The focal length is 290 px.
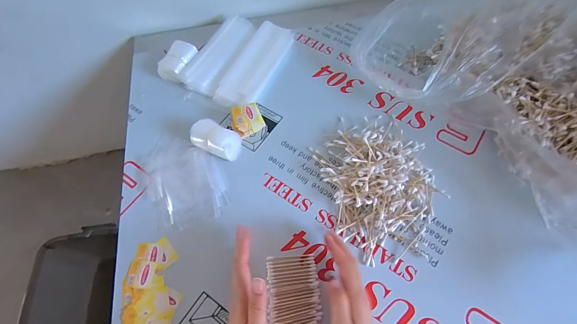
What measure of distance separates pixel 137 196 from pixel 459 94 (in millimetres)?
554

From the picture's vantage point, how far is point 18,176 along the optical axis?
975 millimetres

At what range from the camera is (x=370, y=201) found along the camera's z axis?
0.438m

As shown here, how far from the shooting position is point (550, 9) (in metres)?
0.481

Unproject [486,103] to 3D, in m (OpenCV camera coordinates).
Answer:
(0.330, -0.098, 0.486)

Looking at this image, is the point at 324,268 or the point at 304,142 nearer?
the point at 324,268

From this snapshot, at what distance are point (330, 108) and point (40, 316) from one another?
0.810 metres

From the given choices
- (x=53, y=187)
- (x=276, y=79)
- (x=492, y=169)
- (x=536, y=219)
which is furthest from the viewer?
(x=53, y=187)

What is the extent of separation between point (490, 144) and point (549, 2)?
251 mm

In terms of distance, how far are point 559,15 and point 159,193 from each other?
0.738 m

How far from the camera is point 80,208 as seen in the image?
1007 mm

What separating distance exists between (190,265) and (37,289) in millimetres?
522

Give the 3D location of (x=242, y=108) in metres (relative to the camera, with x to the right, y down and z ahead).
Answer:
(-0.081, -0.094, 0.512)

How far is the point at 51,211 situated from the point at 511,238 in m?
1.263

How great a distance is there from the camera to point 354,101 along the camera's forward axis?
557 millimetres

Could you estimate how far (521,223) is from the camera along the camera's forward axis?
0.427 m

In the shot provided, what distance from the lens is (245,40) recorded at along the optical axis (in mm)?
607

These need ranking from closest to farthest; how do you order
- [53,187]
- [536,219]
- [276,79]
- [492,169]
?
[536,219], [492,169], [276,79], [53,187]

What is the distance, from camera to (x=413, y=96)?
488 mm

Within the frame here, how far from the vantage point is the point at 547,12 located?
0.484m

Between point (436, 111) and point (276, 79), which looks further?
point (276, 79)

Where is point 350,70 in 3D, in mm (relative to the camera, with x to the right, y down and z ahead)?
(124, -185, 585)
